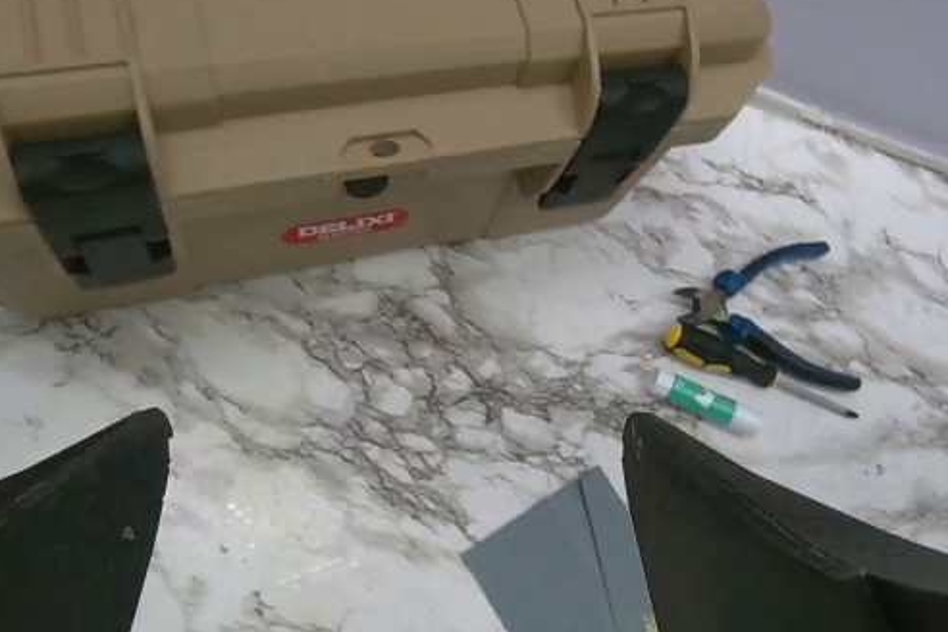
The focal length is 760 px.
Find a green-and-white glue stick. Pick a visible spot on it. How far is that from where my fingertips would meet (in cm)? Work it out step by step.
Where the fingertips would meet: pixel (396, 431), depth ≈ 14.9 cm
Green-and-white glue stick: pixel (669, 388), depth ≈ 53.0 cm
Ahead = object depth - fingertip depth = 53.0 - 14.9 = 38.1 cm
Right of the fingertips ≈ 17.5 cm
Down from the fingertips ≈ 1.9 cm
Distance = √(ahead² + right² + down²) = √(38.1² + 17.5² + 1.9²) = 42.0 cm
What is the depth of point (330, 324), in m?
0.510
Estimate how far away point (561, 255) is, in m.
0.561
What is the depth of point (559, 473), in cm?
50.2
